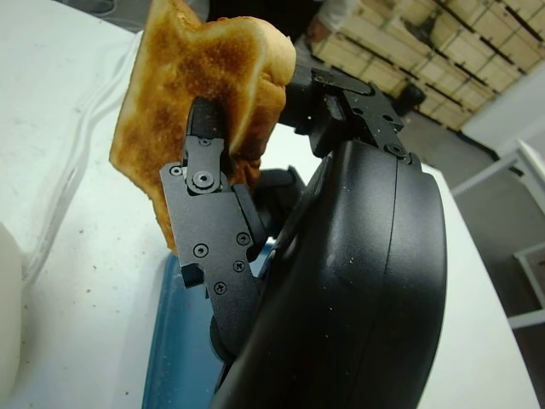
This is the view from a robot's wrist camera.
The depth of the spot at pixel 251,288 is seven centimetres.
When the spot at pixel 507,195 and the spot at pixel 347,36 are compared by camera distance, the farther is the spot at pixel 507,195.
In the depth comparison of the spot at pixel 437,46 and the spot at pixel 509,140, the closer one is the spot at pixel 437,46.
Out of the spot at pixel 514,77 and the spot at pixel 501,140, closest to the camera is the spot at pixel 514,77.
